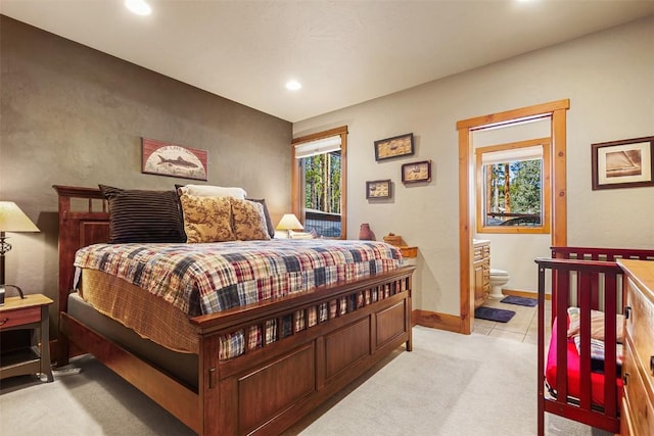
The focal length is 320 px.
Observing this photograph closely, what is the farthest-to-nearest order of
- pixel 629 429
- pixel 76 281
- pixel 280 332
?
pixel 76 281 → pixel 280 332 → pixel 629 429

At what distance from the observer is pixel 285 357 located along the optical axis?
61.1 inches

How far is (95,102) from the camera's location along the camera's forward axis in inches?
110

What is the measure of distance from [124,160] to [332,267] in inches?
92.8

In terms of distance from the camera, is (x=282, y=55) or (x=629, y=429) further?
(x=282, y=55)

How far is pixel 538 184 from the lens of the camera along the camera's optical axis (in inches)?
193

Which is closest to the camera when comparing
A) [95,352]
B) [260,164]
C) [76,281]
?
[95,352]

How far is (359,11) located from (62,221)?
2.74 m

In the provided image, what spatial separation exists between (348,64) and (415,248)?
6.53ft

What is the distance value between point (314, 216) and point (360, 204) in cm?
105

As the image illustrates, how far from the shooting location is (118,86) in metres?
2.94

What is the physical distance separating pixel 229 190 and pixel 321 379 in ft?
6.90

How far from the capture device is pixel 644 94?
2.33 metres

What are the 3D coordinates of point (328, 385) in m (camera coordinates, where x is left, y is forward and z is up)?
(-0.01, 1.80, -0.95)

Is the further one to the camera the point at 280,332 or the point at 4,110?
the point at 4,110

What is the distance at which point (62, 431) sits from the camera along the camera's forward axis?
5.34 ft

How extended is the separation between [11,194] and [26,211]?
0.49ft

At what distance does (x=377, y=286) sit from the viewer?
2268mm

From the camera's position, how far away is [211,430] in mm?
1235

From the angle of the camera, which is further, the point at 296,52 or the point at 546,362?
the point at 296,52

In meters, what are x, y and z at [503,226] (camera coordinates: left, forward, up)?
(-2.78, 5.01, -0.13)

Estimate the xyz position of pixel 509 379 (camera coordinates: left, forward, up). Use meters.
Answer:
(-1.24, 2.16, -1.10)

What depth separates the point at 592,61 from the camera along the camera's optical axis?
2543mm
